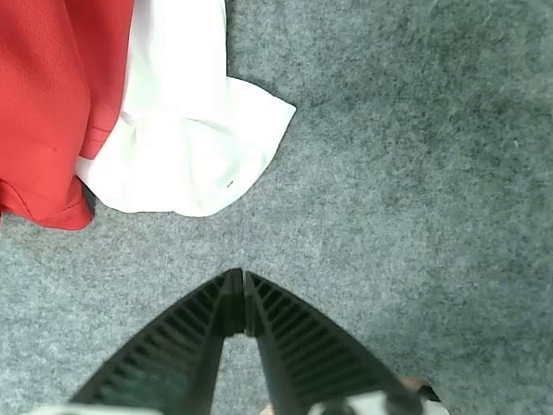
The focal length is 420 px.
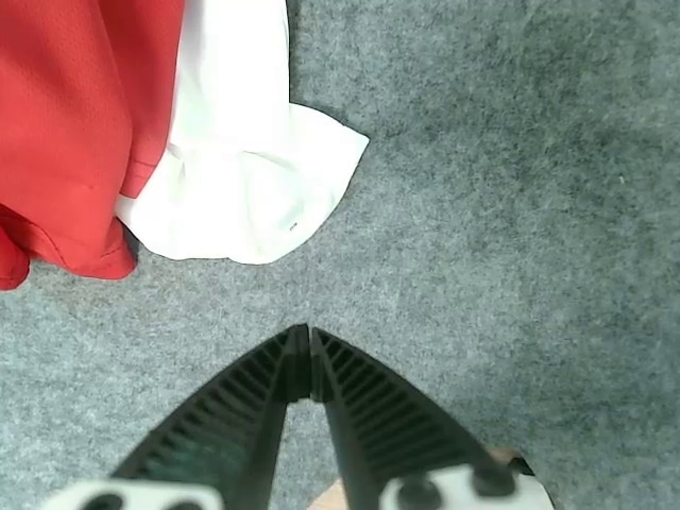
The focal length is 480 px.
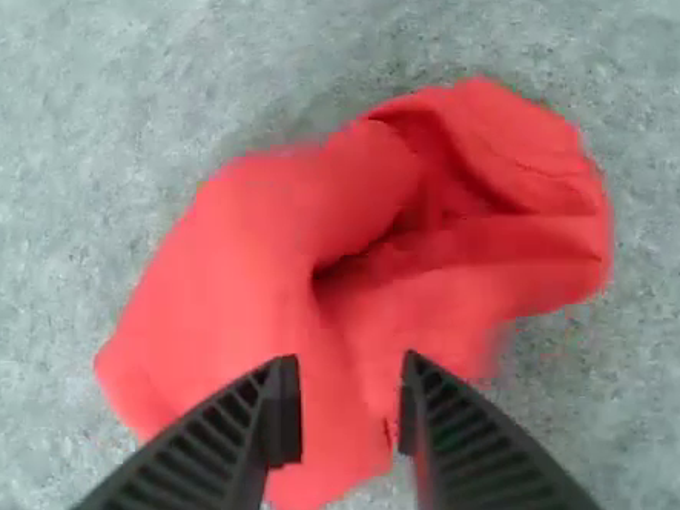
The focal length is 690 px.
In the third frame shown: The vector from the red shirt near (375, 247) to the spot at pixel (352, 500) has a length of 4.4 in.
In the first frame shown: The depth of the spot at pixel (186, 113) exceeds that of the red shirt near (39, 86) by 2.0 in.
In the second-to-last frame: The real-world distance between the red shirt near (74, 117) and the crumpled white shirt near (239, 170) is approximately 2.5 in.
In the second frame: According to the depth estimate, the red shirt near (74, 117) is 6.0 in from the camera.
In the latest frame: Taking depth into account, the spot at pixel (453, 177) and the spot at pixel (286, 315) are 3.8 in apart.
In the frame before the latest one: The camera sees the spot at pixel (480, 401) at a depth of 9.4 in.
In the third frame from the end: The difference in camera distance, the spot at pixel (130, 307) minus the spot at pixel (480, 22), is 1.6 in.
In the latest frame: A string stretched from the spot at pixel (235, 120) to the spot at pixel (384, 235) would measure 3.9 in.
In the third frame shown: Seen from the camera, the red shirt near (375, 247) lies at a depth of 10.3 in.
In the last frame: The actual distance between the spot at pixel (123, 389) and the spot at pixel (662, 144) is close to 9.5 in.
